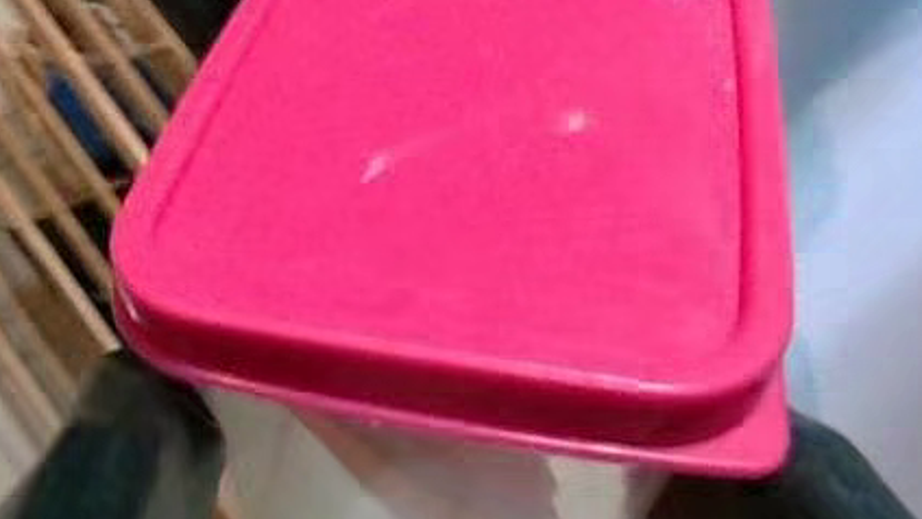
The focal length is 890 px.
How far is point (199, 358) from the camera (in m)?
0.080
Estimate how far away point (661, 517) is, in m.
0.100
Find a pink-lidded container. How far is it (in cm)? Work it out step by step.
Position in the image: (454, 234)
Opposite edges: (114, 241), (787, 263)
Apparent size = √((787 - 114)² + (263 - 241)²) = 673 px
True size ≈ 6.1 cm
Distance from the camera = focal length · true size / apparent size = 890 · 6.1 / 673 = 8.1 cm
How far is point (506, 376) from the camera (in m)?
0.073
